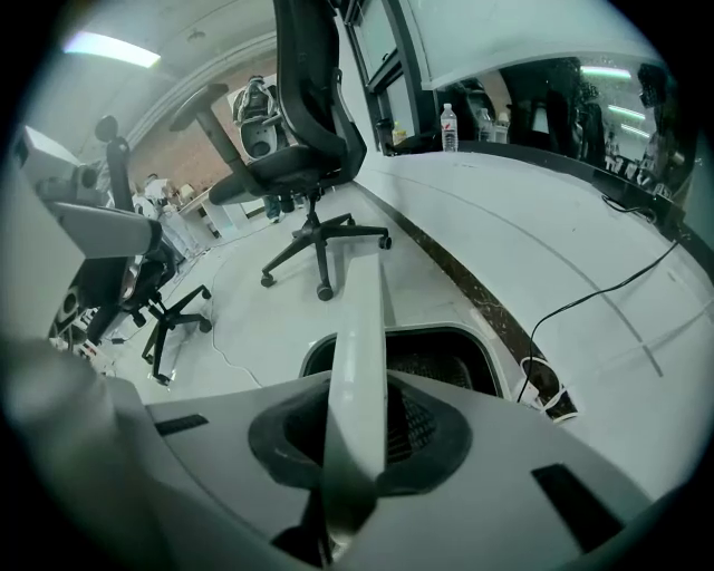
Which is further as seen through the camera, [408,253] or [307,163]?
[408,253]

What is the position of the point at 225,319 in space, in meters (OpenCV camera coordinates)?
(-0.675, 0.171, 0.711)

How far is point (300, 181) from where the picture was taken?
468 millimetres

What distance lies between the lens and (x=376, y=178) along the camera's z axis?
3.562 ft

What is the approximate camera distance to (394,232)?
0.931 metres

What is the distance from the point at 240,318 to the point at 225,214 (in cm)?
248.2

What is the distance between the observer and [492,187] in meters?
0.278

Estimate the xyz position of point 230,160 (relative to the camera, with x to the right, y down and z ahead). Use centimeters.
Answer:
(-36.9, -35.9, 34.2)

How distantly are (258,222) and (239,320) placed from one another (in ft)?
6.473

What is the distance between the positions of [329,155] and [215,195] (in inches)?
17.55

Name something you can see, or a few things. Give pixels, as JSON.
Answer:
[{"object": "handle", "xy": [359, 334]}]

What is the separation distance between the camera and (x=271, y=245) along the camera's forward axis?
4.105 ft

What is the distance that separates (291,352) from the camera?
0.511 meters

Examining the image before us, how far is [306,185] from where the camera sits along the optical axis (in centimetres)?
52.0

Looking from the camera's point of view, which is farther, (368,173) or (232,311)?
(368,173)

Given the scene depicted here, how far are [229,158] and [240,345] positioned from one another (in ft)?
2.152

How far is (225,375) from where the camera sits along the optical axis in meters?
0.480

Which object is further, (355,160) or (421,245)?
(421,245)
